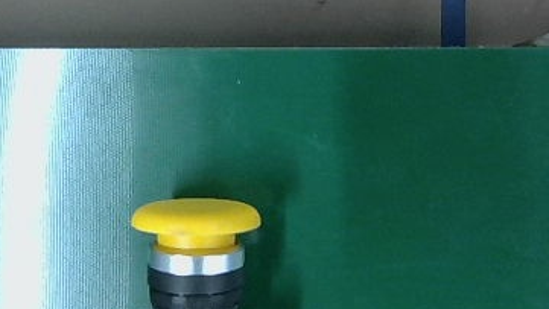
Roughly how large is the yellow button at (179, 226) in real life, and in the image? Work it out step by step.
Physical size: about 3.8 cm
Edge pixels: (133, 226), (259, 226)
Size in pixels = 259 - 133 = 126 px
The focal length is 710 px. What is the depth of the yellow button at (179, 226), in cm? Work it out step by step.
Distance from the camera = focal length * physical size / size in pixels = 710 * 3.8 / 126 = 21.4 cm
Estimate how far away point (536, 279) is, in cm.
22.6
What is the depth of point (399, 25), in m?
0.299
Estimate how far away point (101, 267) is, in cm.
23.6
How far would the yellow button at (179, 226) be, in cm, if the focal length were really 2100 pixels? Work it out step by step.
Distance from the camera = focal length * physical size / size in pixels = 2100 * 3.8 / 126 = 63.3 cm
